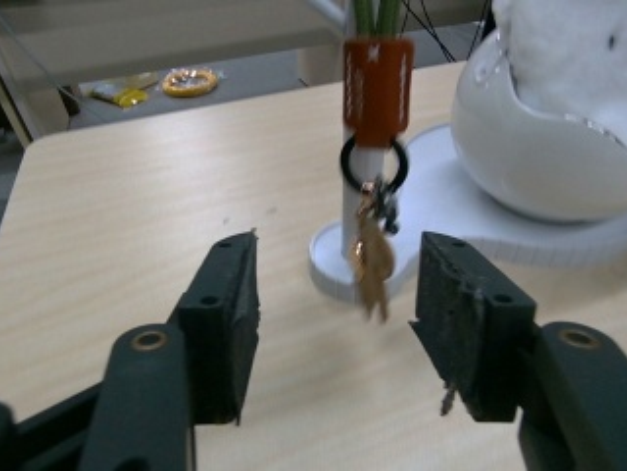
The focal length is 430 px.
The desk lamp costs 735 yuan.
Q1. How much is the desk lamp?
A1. 735 yuan

Q2. Where along the depth axis is the spot at (98,230), counting from the camera?
A2. Around 29 centimeters.

Q3. Can you tell me which is farther away, the spot at (336,53) or the point @ (375,89)?
A3. Farther: the spot at (336,53)

Q4. What's the depth of the spot at (12,389) in this frame?
A4. About 20 centimeters from the camera.

Q5. I need to know which of the spot at (112,185) and the spot at (592,279) is farther from the camera.
A5. The spot at (112,185) is farther.

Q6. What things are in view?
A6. Gripper jaws, table, hanging keychain, white stand, round white container

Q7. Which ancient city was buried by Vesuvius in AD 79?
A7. Pompeii was buried when Vesuvius erupted in AD 79.

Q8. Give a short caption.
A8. Robot gripper approaching a hanging charm

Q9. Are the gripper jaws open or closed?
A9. Open

